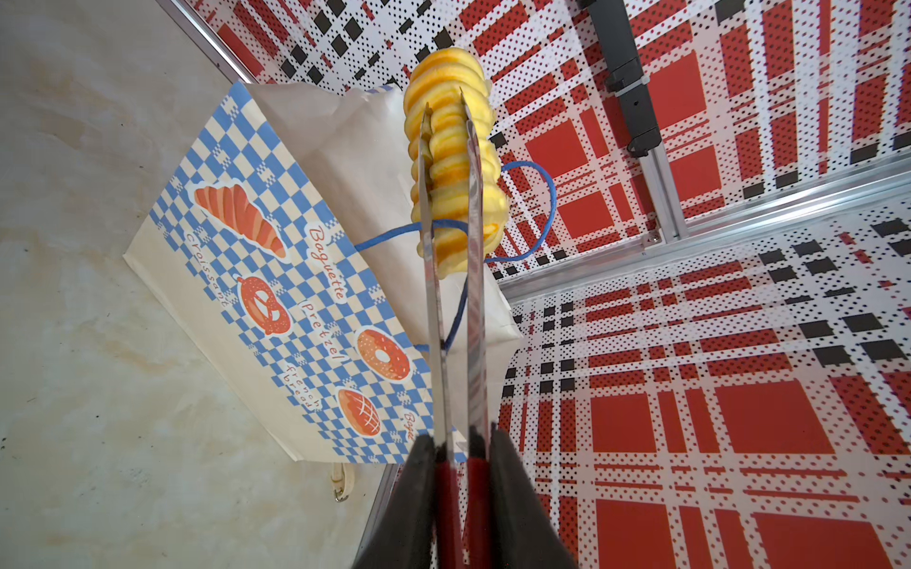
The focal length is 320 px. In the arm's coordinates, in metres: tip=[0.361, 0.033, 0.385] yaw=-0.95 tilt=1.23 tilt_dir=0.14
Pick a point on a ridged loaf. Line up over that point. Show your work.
Ridged loaf: at (451, 148)
Spot straight below the gripper: (132, 474)
Offset right in the image ≈ -0.007 m (as if seen from straight overhead; perspective puts the point's pixel right of the landing spot)
Offset up in the image ≈ 0.118 m
Image right, in the arm's axes = (cos(yaw), sin(yaw)) = (cos(-0.95), sin(-0.95)) = (0.582, -0.813)
Image up, in the arm's axes = (-sin(yaw), cos(yaw)) = (0.813, 0.582)
Move = offset right * image right + offset up * image up = -0.007 * (0.582, -0.813) + 0.118 * (0.813, 0.582) = (0.092, 0.074) m
New position = tip + move = (0.361, 0.033) + (0.092, 0.074) = (0.453, 0.107) m
Distance to move = sqrt(0.092^2 + 0.074^2) = 0.118 m
Lined up before the move (within 0.02 m)? 0.118 >= 0.02, so no
